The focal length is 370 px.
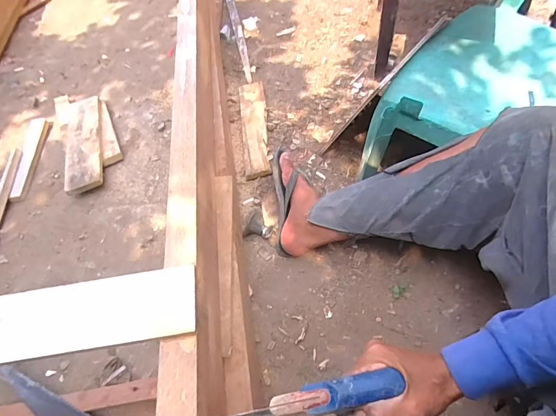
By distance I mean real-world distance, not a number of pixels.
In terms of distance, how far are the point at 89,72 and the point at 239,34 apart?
51.1 cm

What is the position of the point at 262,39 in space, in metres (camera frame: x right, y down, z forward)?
(-0.053, -0.571, 1.243)

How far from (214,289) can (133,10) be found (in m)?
1.289

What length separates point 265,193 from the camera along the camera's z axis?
906mm

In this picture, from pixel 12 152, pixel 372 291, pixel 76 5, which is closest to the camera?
pixel 372 291

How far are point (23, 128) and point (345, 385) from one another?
3.753ft

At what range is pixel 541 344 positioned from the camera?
14.29 inches

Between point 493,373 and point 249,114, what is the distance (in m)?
0.827

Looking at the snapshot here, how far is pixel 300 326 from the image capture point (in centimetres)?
72.8

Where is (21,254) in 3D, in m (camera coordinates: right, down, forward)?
(-0.597, 0.109, 0.856)

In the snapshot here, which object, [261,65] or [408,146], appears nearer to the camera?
[408,146]

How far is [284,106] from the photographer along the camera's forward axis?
105.0cm

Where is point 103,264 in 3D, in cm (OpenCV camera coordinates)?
(-40.0, 12.9, 84.2)

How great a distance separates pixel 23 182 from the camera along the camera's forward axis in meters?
0.965

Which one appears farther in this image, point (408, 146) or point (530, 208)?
point (408, 146)

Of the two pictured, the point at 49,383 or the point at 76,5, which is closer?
the point at 49,383

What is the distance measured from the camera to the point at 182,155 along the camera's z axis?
0.616 metres

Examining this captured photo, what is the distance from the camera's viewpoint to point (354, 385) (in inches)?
15.02

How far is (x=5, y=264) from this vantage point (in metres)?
0.845

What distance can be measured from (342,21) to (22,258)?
1.162 m

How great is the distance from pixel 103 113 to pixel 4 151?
0.989 ft

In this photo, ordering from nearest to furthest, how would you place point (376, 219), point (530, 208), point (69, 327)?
point (69, 327) < point (530, 208) < point (376, 219)

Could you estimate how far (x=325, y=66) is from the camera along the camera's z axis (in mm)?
1138
